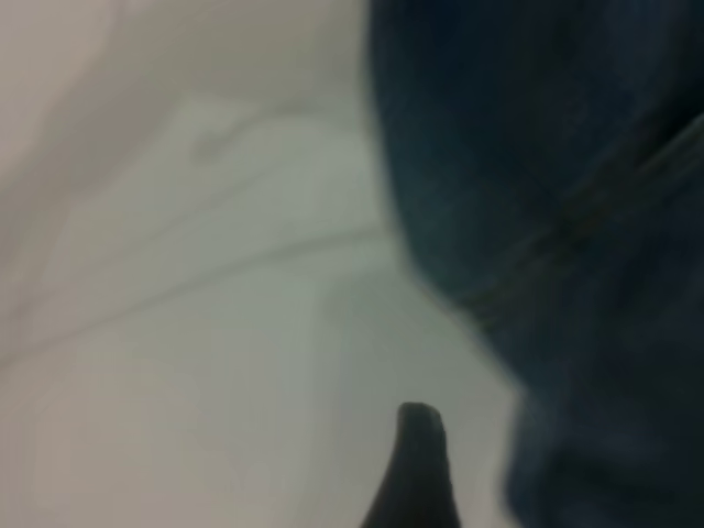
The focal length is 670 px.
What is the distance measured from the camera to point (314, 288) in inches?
12.21

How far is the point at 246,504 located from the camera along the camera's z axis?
0.992 ft

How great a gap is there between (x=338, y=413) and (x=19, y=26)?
0.951 ft

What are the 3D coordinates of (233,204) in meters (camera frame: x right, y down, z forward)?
(-0.056, -0.033, 0.333)

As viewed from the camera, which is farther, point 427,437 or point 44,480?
point 44,480

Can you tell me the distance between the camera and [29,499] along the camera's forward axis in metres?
0.346

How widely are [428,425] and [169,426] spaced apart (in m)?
0.238

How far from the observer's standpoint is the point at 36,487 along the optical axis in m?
0.345

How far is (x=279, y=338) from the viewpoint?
312mm

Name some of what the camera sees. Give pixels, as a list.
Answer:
- leg [572,221]

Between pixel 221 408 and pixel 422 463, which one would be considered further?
pixel 221 408

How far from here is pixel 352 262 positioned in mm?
305

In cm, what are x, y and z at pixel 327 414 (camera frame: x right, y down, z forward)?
(-0.9, 6.4, 29.6)

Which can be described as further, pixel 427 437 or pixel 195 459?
pixel 195 459

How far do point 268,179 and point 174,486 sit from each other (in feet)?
0.502

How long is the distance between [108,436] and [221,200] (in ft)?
0.427

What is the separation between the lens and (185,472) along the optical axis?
1.039 ft

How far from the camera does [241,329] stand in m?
0.320
